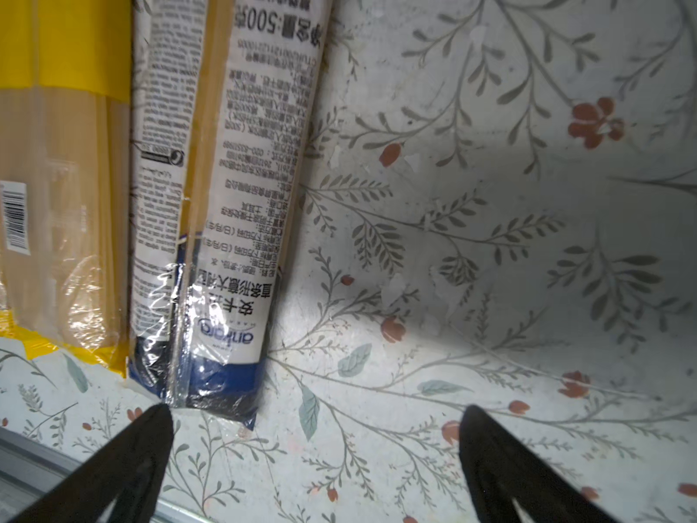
Prompt: Is pixel x=57, y=365 nearer the camera than pixel x=250, y=101 is? (yes/no)
Response: no

Prompt: Depth to the grey-and-blue bag at pixel x=220, y=227, please. Use inches.
Response: 5.1 in

Prompt: How much distance separates the camera from pixel x=249, y=272, in inches?
Response: 5.4 in

Prompt: What's the range from the camera to pixel x=77, y=50, in inches?
Response: 5.0 in

Prompt: Which has more distance from the camera: pixel x=331, y=444 or pixel x=218, y=110?
Response: pixel x=331, y=444

Prompt: What is the distance between the camera and pixel x=331, y=347, in inches?
Response: 6.3 in

